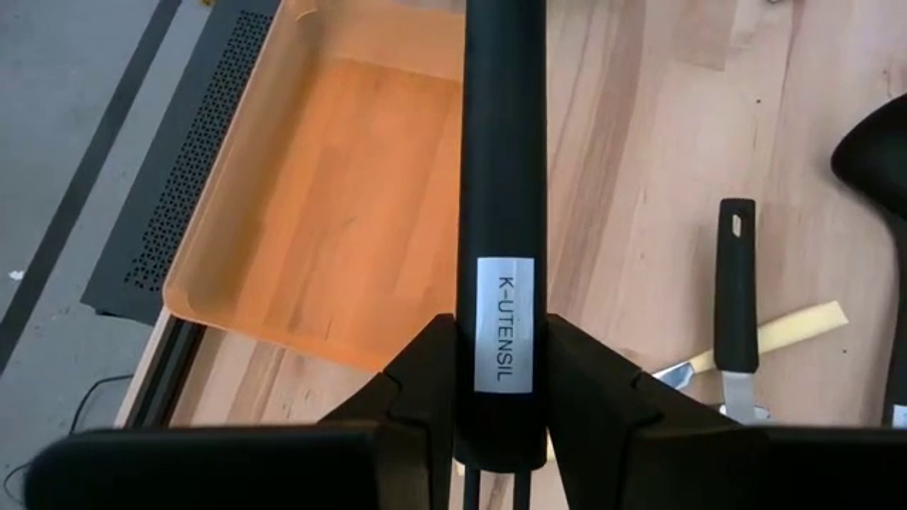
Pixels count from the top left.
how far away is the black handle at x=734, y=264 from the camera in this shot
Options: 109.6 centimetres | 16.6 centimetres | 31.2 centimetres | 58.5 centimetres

31.2 centimetres

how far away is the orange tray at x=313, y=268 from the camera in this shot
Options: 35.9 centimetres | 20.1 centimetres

35.9 centimetres

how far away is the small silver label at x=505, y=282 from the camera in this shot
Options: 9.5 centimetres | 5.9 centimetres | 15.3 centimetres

9.5 centimetres

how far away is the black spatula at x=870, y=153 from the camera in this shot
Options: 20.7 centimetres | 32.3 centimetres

32.3 centimetres

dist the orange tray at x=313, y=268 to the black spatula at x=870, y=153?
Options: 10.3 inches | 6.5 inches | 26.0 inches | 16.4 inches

16.4 inches

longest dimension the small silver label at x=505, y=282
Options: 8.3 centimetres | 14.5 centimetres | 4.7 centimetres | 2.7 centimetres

2.7 centimetres

